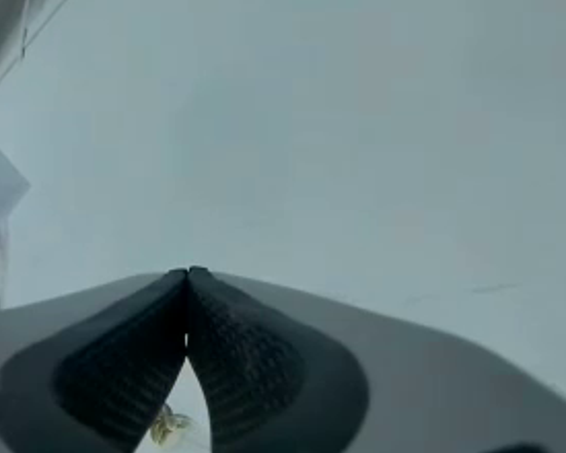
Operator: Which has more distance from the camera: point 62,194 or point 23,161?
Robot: Point 23,161
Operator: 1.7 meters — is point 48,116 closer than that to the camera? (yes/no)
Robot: Yes
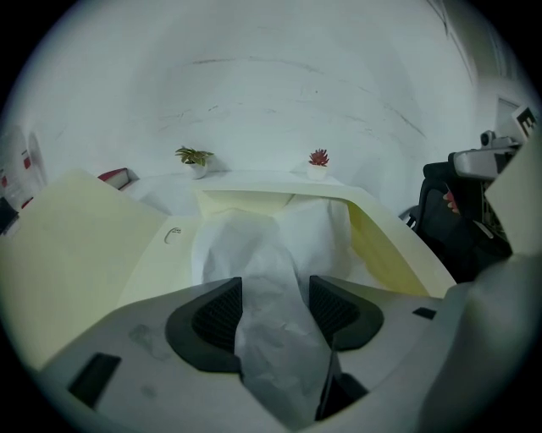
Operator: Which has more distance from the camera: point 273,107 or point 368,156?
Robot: Point 368,156
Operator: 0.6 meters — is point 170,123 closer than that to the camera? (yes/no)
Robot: Yes
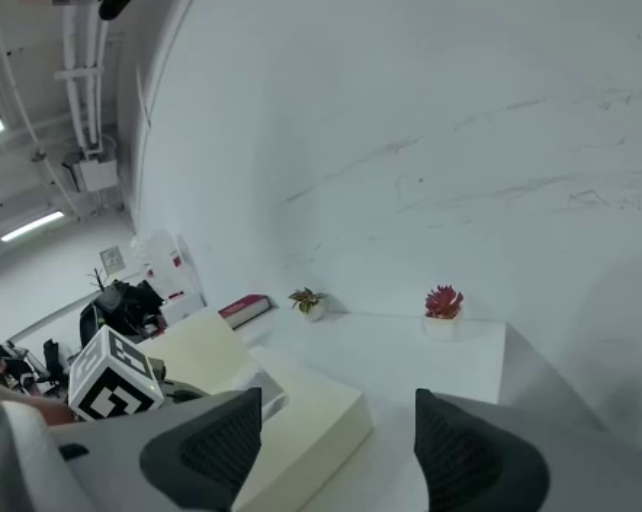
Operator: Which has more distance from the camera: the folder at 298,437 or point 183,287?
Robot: Point 183,287
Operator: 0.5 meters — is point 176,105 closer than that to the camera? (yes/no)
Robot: No
